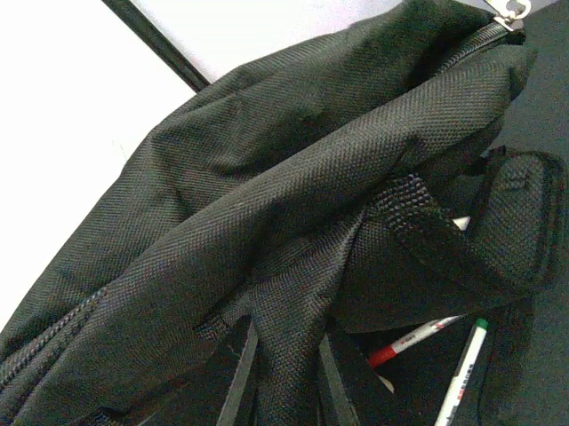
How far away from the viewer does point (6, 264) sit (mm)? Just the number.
497
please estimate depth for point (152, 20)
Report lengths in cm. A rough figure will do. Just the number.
72
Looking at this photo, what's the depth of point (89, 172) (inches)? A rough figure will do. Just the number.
24
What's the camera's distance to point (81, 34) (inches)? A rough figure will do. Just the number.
26
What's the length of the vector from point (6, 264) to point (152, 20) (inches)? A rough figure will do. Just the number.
21
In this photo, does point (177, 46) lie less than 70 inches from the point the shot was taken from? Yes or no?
Yes
